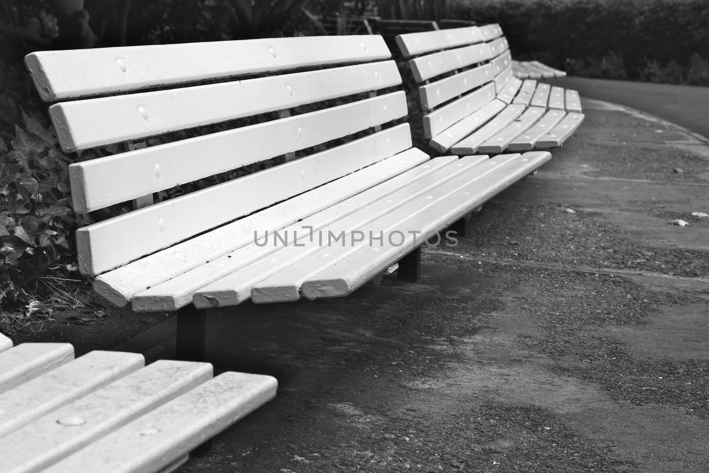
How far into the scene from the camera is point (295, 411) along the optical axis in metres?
2.40

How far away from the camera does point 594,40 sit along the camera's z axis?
17.1 metres

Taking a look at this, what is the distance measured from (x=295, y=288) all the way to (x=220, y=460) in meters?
0.47

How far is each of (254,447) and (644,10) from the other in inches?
625

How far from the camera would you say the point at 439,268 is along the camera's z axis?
3.85 meters

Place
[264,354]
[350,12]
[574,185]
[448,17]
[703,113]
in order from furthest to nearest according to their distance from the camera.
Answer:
[448,17] > [350,12] > [703,113] > [574,185] > [264,354]

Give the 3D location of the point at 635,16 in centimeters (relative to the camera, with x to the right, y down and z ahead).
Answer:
(530, -416, 1638)

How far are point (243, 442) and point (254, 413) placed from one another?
0.18 meters

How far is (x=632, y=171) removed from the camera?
629 centimetres

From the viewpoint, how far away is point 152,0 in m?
6.08

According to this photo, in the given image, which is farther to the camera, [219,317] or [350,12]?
[350,12]

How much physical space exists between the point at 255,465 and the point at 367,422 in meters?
0.37

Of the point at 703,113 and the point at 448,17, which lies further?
the point at 448,17

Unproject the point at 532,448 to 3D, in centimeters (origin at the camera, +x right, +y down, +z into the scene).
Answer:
(45, 54, 221)

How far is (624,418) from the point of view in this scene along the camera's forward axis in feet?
7.89

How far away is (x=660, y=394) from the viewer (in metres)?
2.58

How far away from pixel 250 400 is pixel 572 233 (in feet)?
10.7

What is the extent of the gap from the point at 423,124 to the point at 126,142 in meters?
2.33

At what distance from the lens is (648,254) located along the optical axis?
4.11 m

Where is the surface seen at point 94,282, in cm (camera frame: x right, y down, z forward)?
(-62, 11, 208)

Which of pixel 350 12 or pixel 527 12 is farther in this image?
pixel 527 12

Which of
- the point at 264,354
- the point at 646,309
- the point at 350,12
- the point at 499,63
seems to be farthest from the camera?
the point at 350,12

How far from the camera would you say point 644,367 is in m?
2.78
